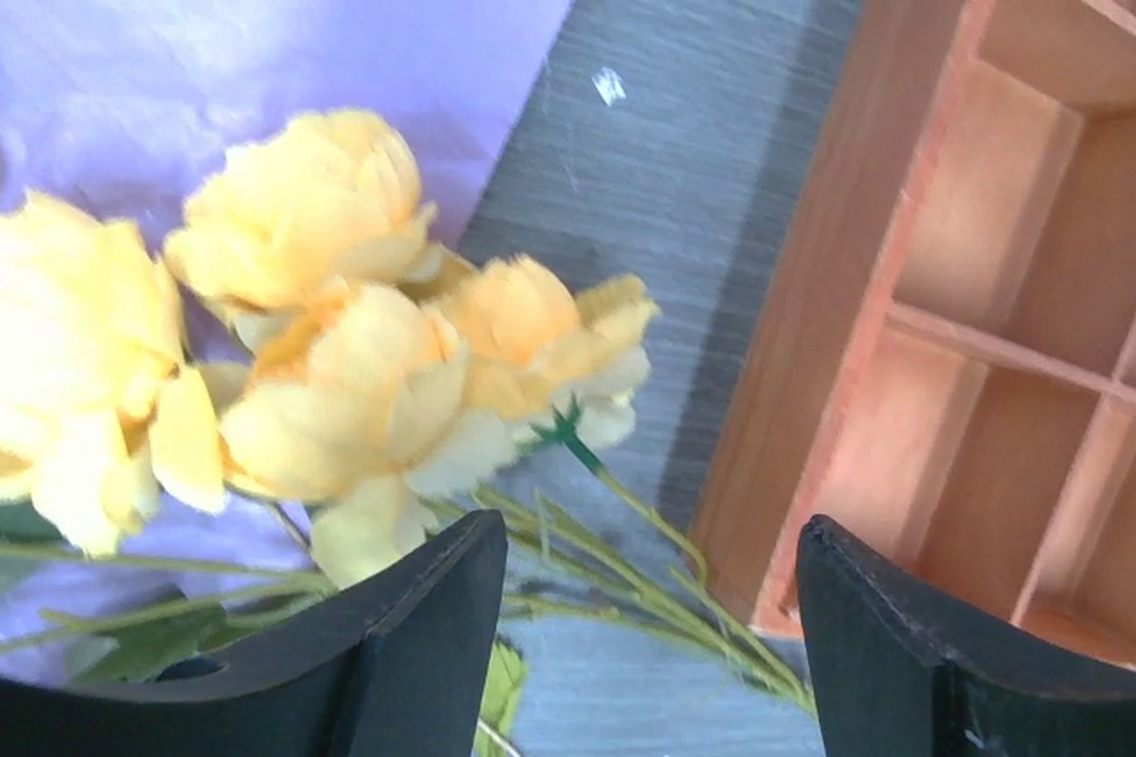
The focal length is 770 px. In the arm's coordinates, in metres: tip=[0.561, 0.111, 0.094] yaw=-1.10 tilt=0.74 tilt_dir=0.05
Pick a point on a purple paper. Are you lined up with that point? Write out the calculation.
Purple paper: at (103, 93)
Where the gripper would land, going straight down: (560, 449)
Gap right in the picture ≈ -0.096 m
Gap up in the picture ≈ 0.086 m
Picture right, in the arm's axes = (cos(yaw), sin(yaw)) = (cos(-1.10), sin(-1.10)) = (0.454, -0.891)
Picture up, in the arm's axes = (-sin(yaw), cos(yaw)) = (0.891, 0.454)
Move = gap right · picture right + gap up · picture up = -0.096 · (0.454, -0.891) + 0.086 · (0.891, 0.454) = (0.033, 0.125) m
New position = tip + move = (0.561, 0.111) + (0.033, 0.125) = (0.594, 0.236) m
Length of the move = √(0.033² + 0.125²) = 0.129 m
Lined up (within 0.02 m)? 0.129 ≥ 0.02, so no
